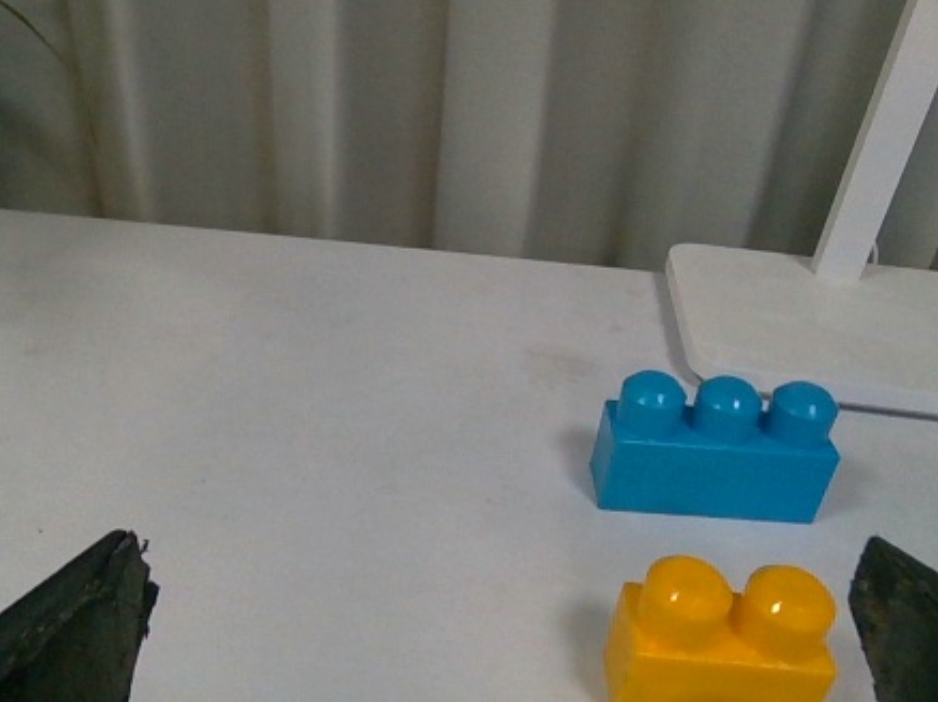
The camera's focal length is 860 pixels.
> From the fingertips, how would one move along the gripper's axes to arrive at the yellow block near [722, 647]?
Right: 0.088 m, down: 0.133 m and forward: 0.115 m.
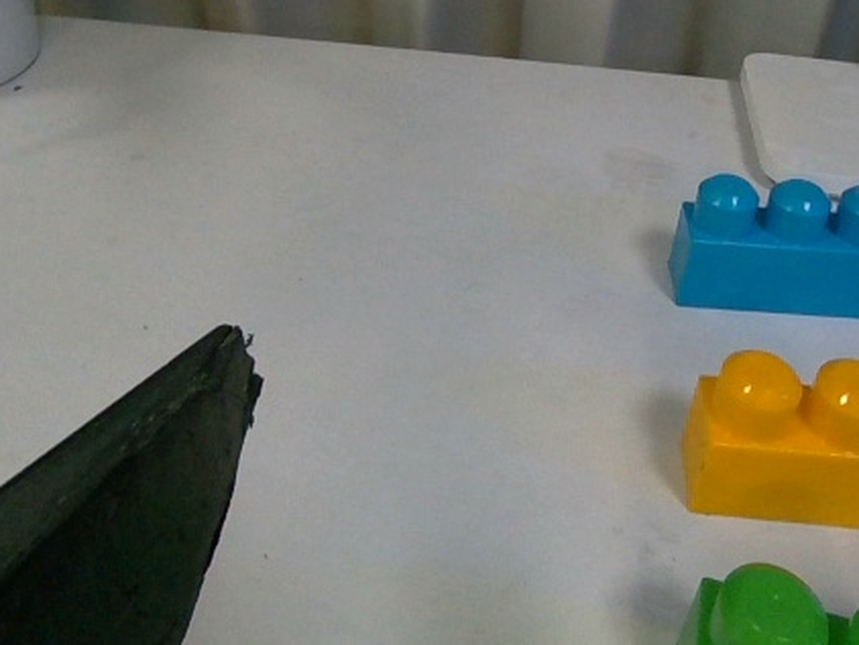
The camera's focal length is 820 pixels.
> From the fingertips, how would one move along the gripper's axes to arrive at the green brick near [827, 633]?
Right: 0.072 m, down: 0.127 m and forward: 0.043 m.
